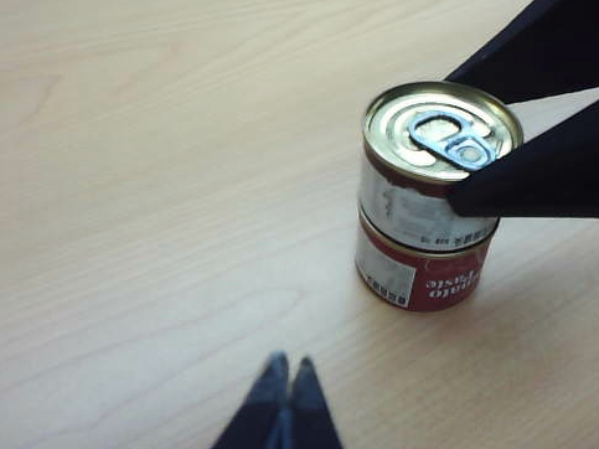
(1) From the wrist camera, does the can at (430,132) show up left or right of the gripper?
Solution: right
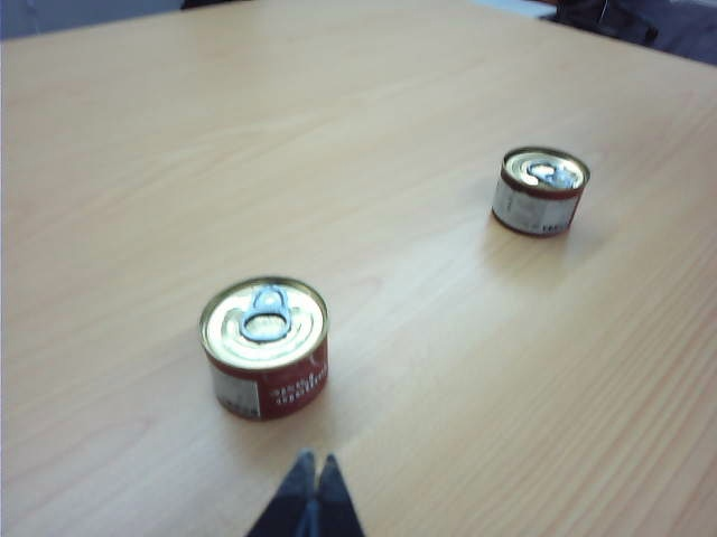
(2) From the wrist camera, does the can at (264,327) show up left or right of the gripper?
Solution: left
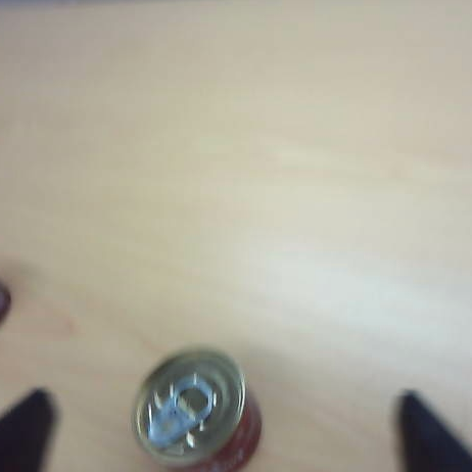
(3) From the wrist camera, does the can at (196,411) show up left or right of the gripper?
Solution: left
